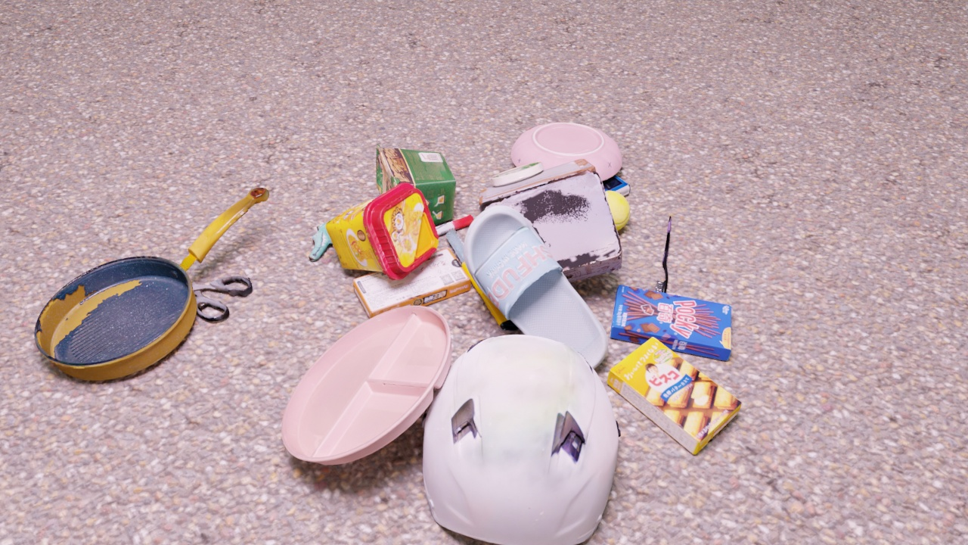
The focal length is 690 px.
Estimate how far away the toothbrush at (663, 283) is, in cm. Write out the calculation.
Edge pixels: (669, 217), (661, 292)
Real span parallel to the image plane: about 11.5 cm
Span in pixels = sqrt((669 - 661)^2 + (292 - 217)^2) = 75 px
Distance = focal length * real span / span in pixels = 690 * 11.5 / 75 = 105.8 cm
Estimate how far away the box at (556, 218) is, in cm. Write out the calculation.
Edge pixels: (481, 210), (598, 175)
Real span parallel to the image plane: about 17.7 cm
Span in pixels = sqrt((598 - 481)^2 + (210 - 175)^2) = 122 px
Distance = focal length * real span / span in pixels = 690 * 17.7 / 122 = 100.1 cm
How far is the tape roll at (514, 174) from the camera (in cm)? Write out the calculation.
Edge pixels: (491, 182), (542, 166)
Real span parallel to the image plane: about 8.6 cm
Span in pixels = sqrt((542 - 491)^2 + (182 - 166)^2) = 53 px
Distance = focal length * real span / span in pixels = 690 * 8.6 / 53 = 112.0 cm
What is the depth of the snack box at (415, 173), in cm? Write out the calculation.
Edge pixels: (376, 183), (455, 183)
Real span parallel to the image plane: about 12.4 cm
Span in pixels = 455 - 376 = 79 px
Distance = focal length * real span / span in pixels = 690 * 12.4 / 79 = 108.3 cm
